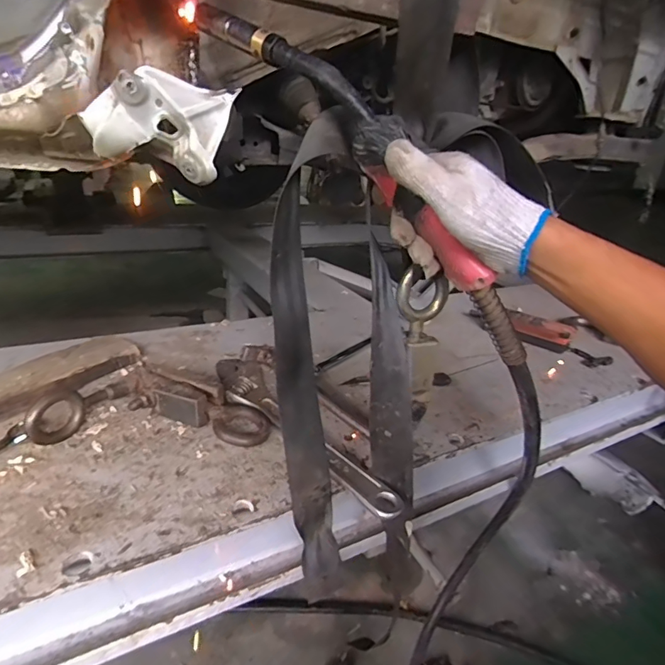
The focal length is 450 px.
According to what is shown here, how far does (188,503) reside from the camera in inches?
18.14

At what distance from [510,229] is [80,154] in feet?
1.286

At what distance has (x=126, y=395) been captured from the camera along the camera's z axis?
0.589m

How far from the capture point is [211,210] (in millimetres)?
1857

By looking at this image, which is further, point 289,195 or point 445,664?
point 445,664

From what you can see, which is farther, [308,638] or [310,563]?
[308,638]

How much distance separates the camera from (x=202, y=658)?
0.833 metres

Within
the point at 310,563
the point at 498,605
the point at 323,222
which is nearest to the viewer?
the point at 310,563

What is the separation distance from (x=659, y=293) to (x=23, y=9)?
0.521m

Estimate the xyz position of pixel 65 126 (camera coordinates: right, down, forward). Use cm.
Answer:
(-22.3, -17.2, 37.1)

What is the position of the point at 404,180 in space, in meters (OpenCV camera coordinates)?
(0.057, -0.121, 0.355)

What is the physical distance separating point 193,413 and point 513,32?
95.3cm

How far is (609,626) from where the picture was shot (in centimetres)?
95.9

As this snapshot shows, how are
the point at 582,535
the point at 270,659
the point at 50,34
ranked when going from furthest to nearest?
1. the point at 582,535
2. the point at 270,659
3. the point at 50,34

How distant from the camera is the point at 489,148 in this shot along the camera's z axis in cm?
40.4

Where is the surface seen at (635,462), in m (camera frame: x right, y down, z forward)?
(0.995, 0.427, 1.465)

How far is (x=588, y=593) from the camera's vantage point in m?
1.024

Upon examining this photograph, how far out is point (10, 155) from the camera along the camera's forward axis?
404mm

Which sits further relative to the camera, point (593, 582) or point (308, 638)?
point (593, 582)

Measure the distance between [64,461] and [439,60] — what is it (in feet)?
1.818

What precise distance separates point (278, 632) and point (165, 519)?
2.041ft

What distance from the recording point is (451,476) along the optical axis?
0.709 meters

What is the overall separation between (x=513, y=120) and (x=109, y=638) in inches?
54.77
